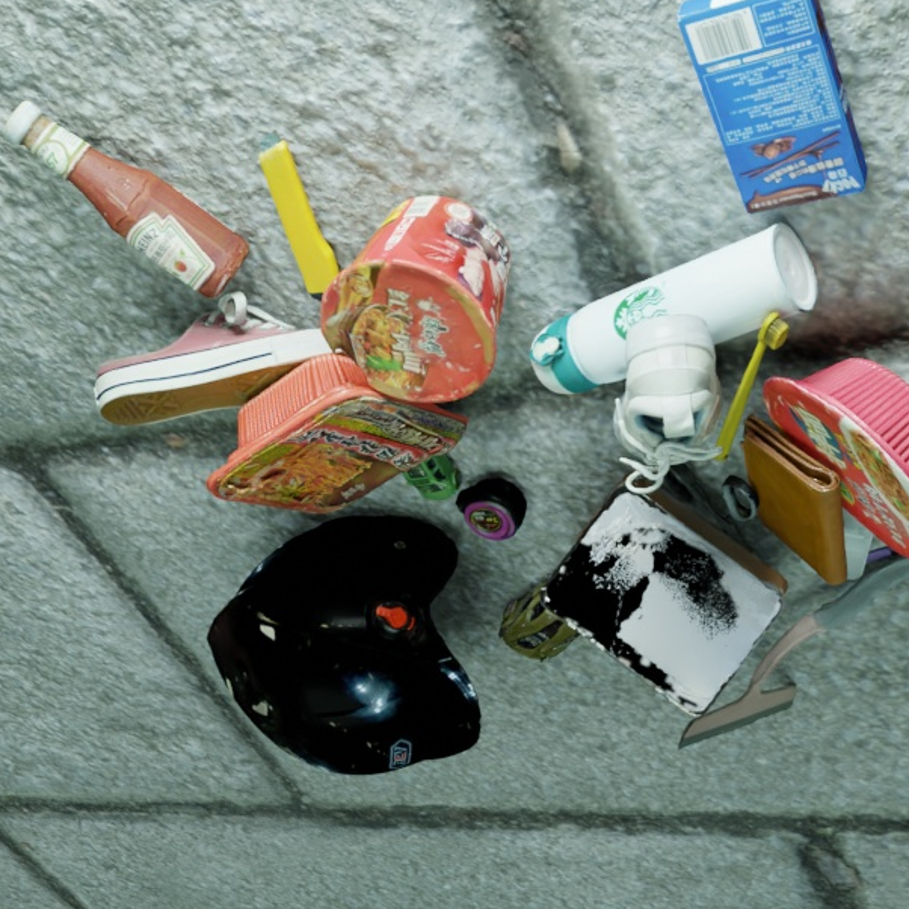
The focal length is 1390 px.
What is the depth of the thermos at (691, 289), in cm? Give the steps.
Edges: (535, 376), (811, 260)
True size across the view ≈ 22.7 cm
Size in pixels = √((811 − 535)² + (376 − 260)²) = 299 px
Depth = focal length × true size / size in pixels = 1390 × 22.7 / 299 = 105.5 cm
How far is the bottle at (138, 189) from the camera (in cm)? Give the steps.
Edges: (10, 115), (234, 277)
True size across the view ≈ 22.1 cm
Size in pixels = √((234 − 10)² + (277 − 115)²) = 276 px
Depth = focal length × true size / size in pixels = 1390 × 22.1 / 276 = 111.3 cm
